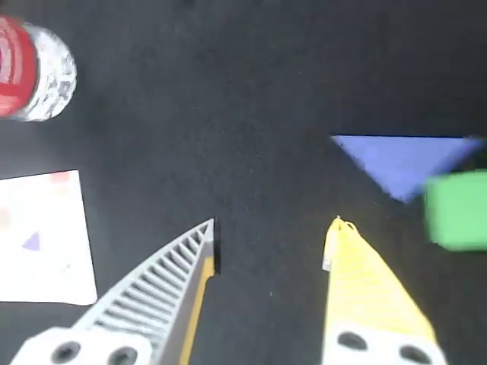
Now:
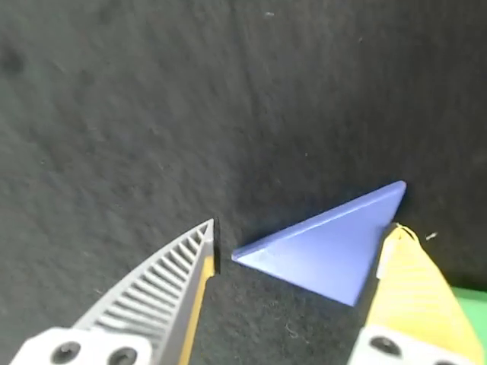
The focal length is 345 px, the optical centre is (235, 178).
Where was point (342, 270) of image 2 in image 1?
[404, 173]
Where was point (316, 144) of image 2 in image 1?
[403, 85]
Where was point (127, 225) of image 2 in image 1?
[249, 126]
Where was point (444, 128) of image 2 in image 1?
out of view
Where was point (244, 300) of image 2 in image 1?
[324, 191]
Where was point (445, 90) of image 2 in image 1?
out of view
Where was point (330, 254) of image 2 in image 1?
[398, 160]
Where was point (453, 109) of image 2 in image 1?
out of view
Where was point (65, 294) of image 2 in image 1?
[188, 171]
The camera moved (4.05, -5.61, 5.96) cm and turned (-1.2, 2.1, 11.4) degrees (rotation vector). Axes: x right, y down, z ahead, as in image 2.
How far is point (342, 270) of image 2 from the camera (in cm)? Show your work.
Same point in image 1: (404, 173)
Lens distortion: small
Without the rotation = (404, 173) rotated by (1.2, -2.1, -11.4) degrees = (384, 134)
Disparity in y = 134 - 270 = -136 px
Pixels from centre = 134 - 178 = -44 px
Depth = (focal length × move down - pixels from centre × move ahead) / disparity = (345 × (-5.61) - (-44) × 5.96) / (-136) = (-1935.45 - (-262.24)) / (-136) = -1673.21 / (-136) = 12.3 cm
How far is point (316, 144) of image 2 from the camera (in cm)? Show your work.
Same point in image 1: (403, 85)
Lens distortion: small
Without the rotation = (403, 85) rotated by (1.2, -2.1, -11.4) degrees = (367, 49)
Disparity in y = 49 - 144 = -95 px
Pixels from centre = 49 - 178 = -129 px
Depth = (focal length × move down - pixels from centre × move ahead) / disparity = (345 × (-5.61) - (-129) × 5.96) / (-95) = (-1935.45 - (-768.84)) / (-95) = -1166.61 / (-95) = 12.3 cm
